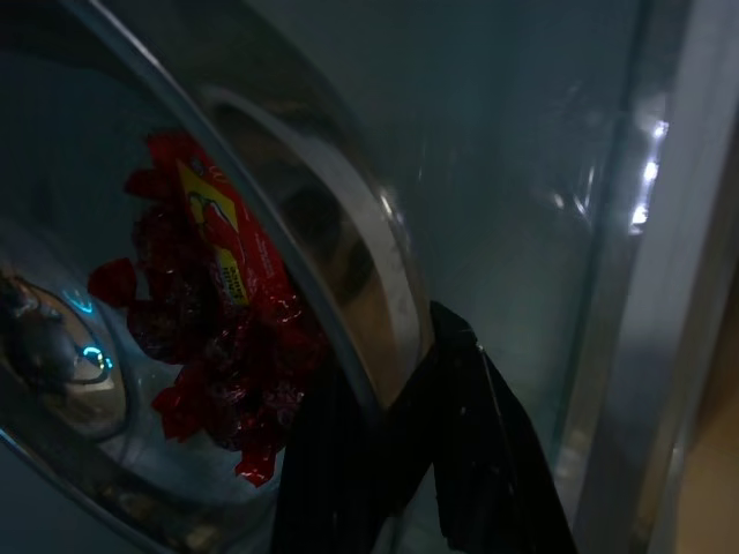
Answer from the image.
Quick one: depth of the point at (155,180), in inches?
5.3 in
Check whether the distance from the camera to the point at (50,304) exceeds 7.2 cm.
Yes
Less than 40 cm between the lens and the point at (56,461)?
Yes
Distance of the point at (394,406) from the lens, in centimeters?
7.3 cm
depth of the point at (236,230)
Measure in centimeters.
12.5 cm
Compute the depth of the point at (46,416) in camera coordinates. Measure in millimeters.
194 mm
